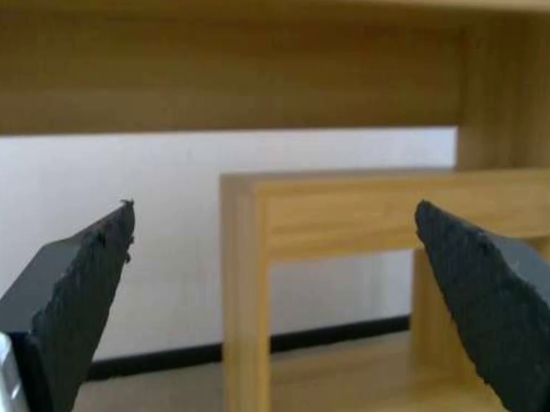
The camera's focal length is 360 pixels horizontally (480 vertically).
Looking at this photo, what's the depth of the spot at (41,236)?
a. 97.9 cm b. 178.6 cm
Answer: a
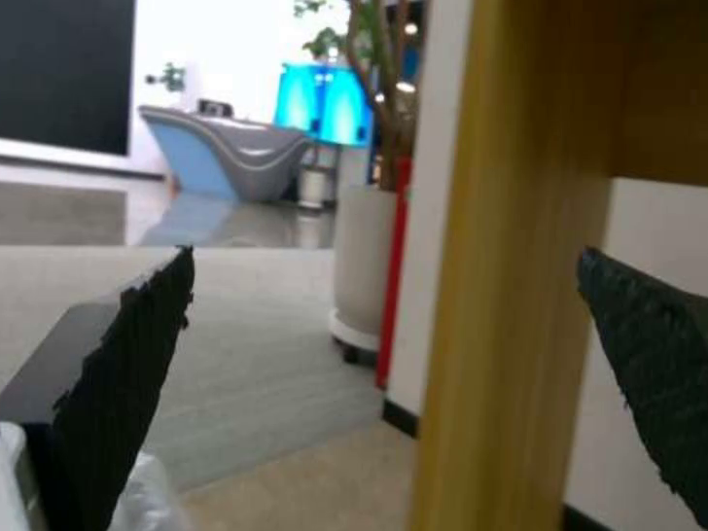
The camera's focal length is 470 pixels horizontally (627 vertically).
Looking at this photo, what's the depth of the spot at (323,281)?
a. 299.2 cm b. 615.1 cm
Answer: a
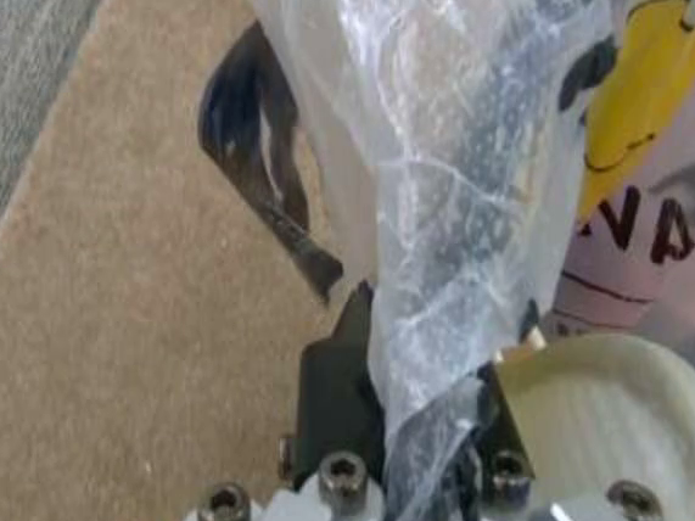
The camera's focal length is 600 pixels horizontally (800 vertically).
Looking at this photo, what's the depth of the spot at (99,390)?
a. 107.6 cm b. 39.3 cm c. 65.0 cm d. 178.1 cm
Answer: b
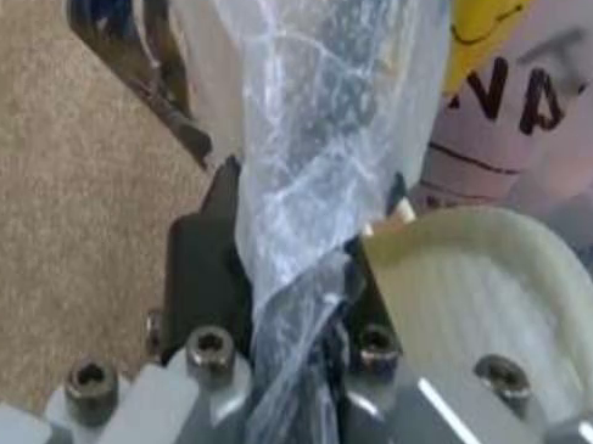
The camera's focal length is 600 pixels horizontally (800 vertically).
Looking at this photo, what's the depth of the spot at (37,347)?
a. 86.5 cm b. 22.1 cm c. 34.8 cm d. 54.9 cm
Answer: c
